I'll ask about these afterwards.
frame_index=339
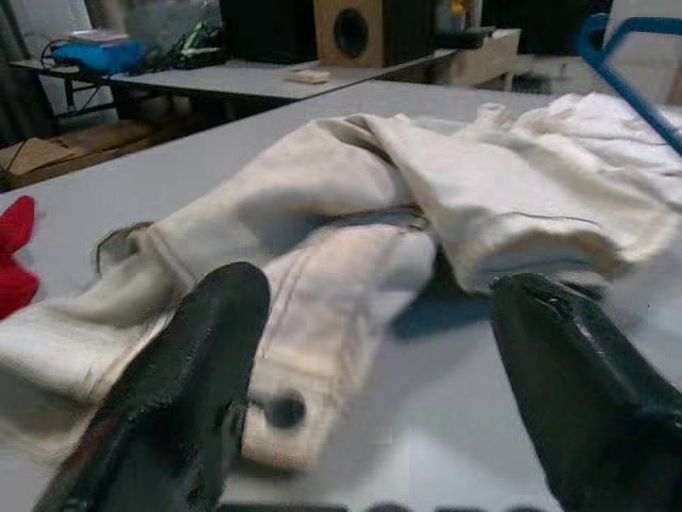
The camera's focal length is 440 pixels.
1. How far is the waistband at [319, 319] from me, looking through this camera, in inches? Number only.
7.5
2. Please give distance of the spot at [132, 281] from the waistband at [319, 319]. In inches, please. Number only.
3.7
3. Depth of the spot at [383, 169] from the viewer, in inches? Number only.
9.5
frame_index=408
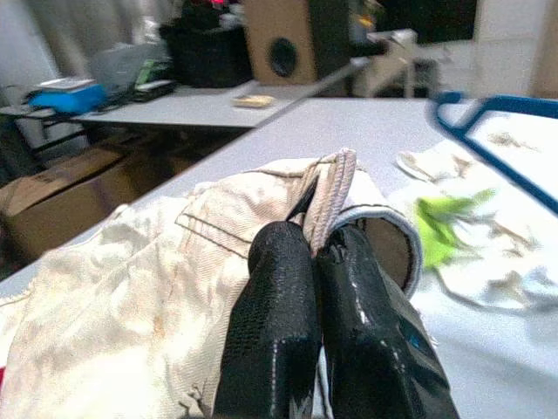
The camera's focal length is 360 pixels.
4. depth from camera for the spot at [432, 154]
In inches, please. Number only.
21.2
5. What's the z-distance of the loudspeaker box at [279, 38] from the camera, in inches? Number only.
39.9
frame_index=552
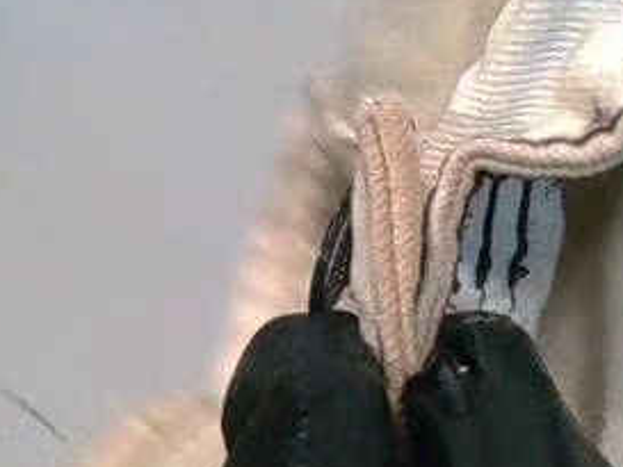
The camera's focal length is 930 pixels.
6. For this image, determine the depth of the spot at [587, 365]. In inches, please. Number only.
4.5
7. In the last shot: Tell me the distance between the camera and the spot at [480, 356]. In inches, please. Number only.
3.0
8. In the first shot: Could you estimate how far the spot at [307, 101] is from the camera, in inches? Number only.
31.9
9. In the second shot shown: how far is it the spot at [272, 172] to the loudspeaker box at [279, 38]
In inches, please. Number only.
39.5
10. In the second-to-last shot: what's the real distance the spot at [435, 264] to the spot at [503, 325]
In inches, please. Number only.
2.8
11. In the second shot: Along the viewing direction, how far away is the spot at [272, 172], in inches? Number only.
5.4
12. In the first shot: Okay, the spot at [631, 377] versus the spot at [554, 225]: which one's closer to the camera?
spot at [631, 377]
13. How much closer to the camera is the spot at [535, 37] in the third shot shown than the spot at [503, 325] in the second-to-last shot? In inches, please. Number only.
6.6
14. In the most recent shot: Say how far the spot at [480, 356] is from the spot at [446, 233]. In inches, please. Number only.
0.6
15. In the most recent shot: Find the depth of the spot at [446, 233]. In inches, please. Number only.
3.4
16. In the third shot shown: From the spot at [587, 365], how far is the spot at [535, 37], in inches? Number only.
1.6
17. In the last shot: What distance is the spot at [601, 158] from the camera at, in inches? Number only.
3.6
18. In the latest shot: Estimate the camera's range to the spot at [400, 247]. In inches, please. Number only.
3.4
